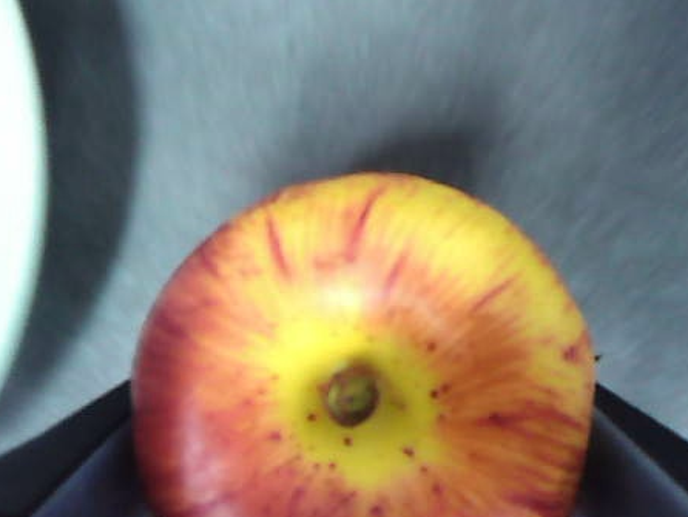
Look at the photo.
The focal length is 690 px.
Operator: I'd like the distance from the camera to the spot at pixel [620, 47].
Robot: 0.155 meters
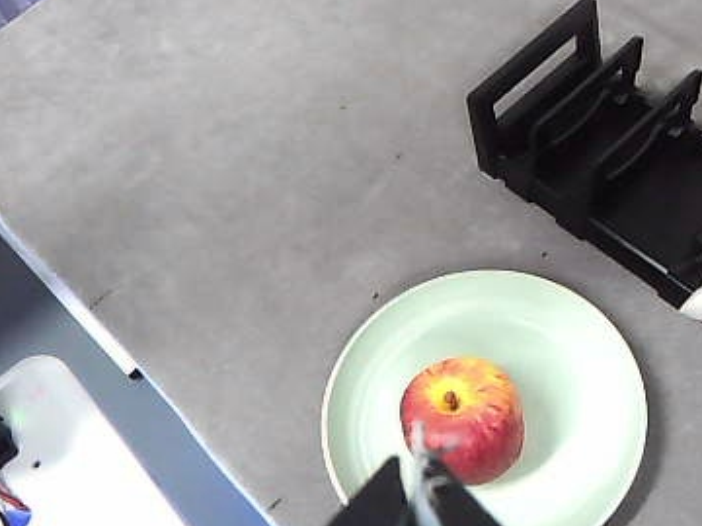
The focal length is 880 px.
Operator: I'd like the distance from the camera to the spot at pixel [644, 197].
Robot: 0.600 meters
